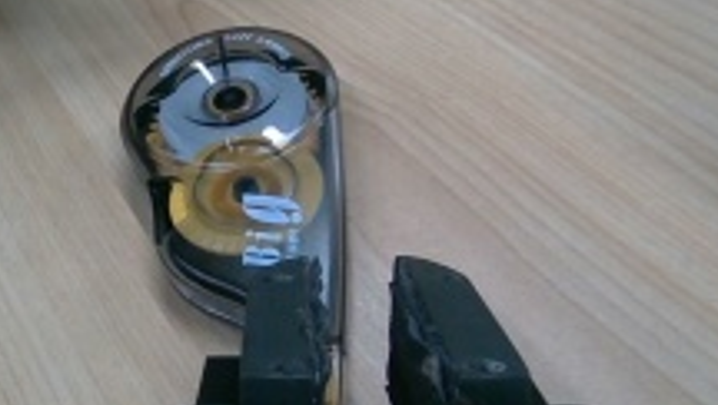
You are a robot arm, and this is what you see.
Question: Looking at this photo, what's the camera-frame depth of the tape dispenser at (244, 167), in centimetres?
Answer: That's 14.6 centimetres.

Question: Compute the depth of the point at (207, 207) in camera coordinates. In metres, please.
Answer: About 0.139 metres.

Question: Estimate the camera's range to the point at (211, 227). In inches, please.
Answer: Looks like 5.4 inches.

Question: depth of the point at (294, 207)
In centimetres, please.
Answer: 13.7 centimetres from the camera.

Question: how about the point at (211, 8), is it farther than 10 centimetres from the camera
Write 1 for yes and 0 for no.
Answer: 1

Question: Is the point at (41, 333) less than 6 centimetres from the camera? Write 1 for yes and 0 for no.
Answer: 0

